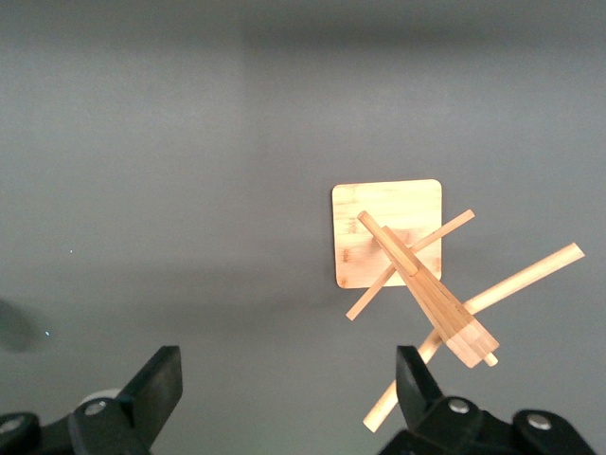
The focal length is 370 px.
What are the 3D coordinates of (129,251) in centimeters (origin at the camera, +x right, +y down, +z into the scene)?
(-28.3, 3.6, 58.4)

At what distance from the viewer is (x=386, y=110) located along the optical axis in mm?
533

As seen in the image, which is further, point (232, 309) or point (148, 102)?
point (232, 309)

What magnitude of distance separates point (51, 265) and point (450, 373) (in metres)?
0.68

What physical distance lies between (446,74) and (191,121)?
1.239 feet

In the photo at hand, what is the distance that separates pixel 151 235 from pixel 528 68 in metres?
0.61

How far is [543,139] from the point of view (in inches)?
20.97

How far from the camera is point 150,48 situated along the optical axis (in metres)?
0.53

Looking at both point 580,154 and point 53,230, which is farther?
point 53,230

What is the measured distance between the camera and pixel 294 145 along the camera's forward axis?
0.55 metres

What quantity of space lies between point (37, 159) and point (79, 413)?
601mm

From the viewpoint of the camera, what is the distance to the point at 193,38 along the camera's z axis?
525 mm

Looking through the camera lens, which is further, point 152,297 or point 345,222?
point 152,297

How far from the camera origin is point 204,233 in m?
0.57

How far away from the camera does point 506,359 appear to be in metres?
0.59

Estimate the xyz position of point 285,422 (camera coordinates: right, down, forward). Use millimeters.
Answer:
(-35, 333, 628)

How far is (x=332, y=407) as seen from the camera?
2.035 feet
